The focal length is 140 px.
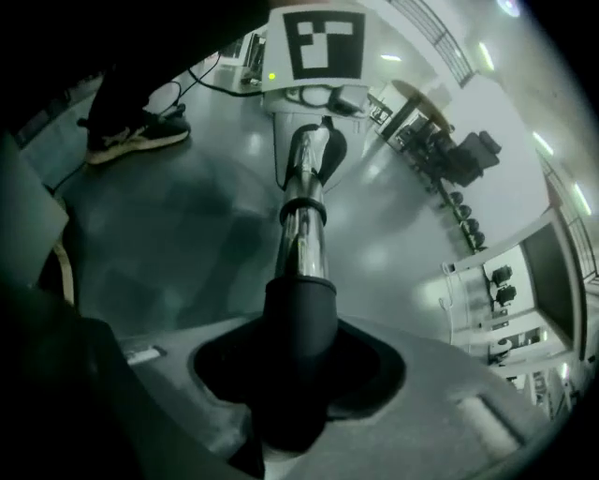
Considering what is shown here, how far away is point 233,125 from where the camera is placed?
0.39m

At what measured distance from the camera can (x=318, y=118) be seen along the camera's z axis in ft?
0.37

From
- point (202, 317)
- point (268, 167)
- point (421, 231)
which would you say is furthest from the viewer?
point (421, 231)

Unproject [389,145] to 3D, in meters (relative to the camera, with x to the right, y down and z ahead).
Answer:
(1.286, -1.366, 1.616)

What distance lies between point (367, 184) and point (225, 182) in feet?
1.71

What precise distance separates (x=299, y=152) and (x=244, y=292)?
208mm

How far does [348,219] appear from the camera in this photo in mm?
368

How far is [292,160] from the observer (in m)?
0.16

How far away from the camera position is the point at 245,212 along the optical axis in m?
0.26

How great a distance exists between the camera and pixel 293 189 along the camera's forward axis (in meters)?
0.14

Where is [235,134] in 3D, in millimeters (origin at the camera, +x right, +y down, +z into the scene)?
(-208, -334, 361)

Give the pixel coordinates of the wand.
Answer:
(304, 234)

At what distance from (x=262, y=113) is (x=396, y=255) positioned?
79.5 cm

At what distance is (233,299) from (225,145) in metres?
0.39

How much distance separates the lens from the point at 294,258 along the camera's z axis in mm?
102

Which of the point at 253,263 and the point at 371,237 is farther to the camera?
the point at 371,237

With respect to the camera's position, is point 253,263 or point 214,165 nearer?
point 253,263

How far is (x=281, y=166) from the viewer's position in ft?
0.52
